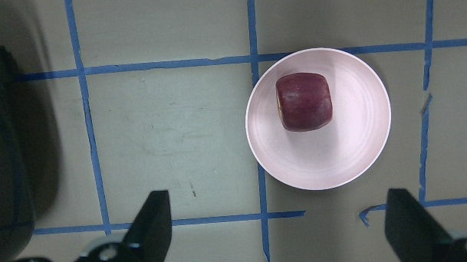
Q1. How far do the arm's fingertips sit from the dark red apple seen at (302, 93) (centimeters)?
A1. Something like 27.7 cm.

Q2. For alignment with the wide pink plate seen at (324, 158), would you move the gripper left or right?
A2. I'd say right.

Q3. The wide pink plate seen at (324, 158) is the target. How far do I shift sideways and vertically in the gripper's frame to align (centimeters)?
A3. Go 8.6 cm right and 10.2 cm down.

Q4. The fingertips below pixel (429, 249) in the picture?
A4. No.

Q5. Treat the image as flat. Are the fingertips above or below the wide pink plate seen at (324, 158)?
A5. In the image, the fingertips are below the wide pink plate seen at (324, 158).

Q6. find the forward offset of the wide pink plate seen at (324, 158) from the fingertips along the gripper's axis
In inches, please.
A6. Close to 13.6 in.

